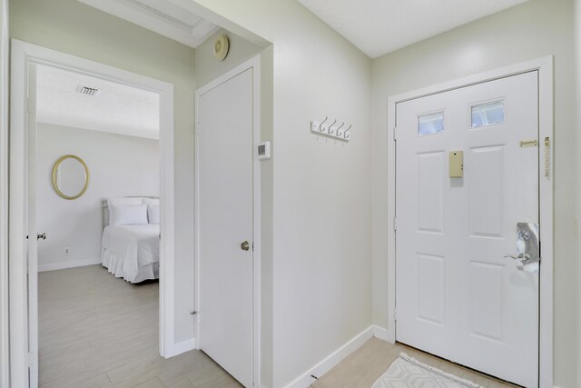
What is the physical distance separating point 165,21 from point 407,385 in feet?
10.3

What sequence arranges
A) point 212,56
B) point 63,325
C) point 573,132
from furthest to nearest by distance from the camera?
point 63,325 → point 212,56 → point 573,132

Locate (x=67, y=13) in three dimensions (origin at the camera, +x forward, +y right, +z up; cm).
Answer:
(179, -144, 117)

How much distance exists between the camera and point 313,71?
199 centimetres

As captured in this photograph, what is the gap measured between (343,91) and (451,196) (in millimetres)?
1185

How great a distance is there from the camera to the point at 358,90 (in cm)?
243

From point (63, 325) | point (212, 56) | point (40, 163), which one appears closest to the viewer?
point (212, 56)

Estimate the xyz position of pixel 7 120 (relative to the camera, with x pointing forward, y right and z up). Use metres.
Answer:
(1.53, -1.55, 0.40)

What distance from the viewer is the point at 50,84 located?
10.8 feet

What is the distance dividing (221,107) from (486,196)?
205 centimetres

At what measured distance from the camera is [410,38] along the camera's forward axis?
226cm

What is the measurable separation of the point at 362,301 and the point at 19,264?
7.96 feet

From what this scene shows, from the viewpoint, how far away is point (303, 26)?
6.31 feet

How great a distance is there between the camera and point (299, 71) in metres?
1.87

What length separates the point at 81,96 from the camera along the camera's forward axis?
3.68 meters

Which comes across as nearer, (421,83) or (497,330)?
(497,330)

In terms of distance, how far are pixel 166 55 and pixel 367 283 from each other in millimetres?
2591

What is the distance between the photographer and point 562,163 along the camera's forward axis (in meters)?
1.72

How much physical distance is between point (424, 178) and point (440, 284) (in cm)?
85

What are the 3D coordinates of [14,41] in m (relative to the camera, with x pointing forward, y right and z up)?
(1.58, -1.57, 0.87)

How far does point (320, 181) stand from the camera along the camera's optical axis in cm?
205

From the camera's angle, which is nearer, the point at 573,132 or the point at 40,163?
the point at 573,132

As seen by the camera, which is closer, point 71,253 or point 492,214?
point 492,214
